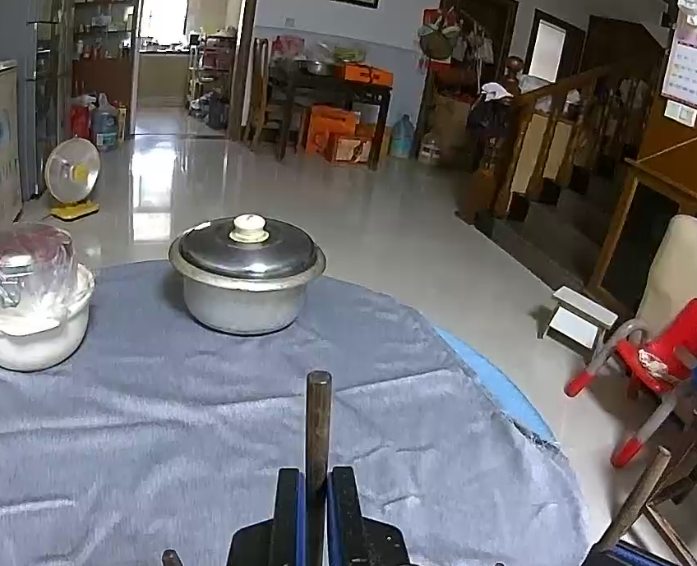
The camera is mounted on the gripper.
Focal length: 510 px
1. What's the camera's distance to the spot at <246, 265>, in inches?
25.5 inches
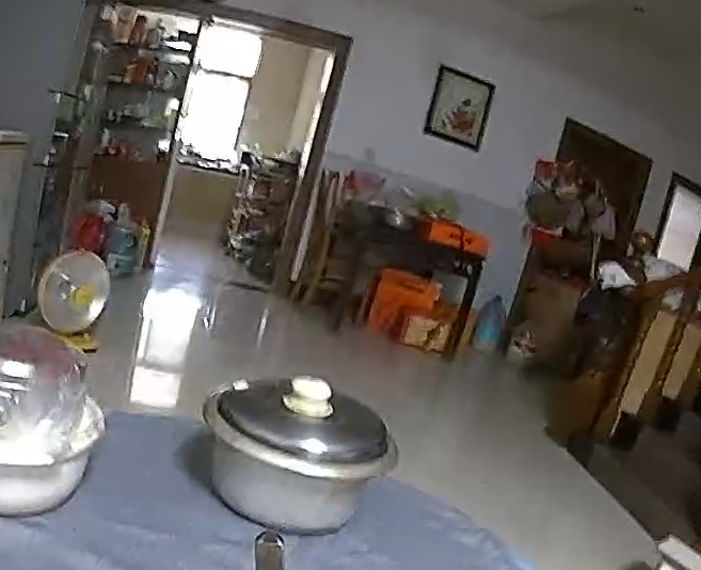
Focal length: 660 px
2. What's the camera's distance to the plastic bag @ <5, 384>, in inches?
19.7 inches
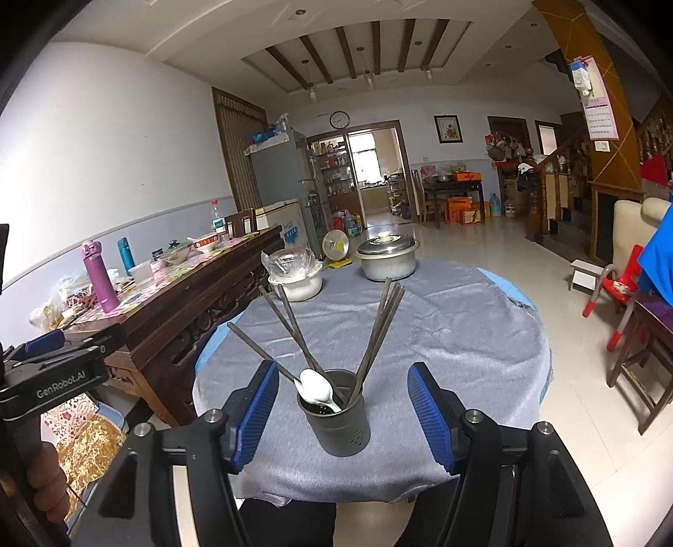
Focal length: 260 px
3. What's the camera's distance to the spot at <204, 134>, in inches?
78.9 inches
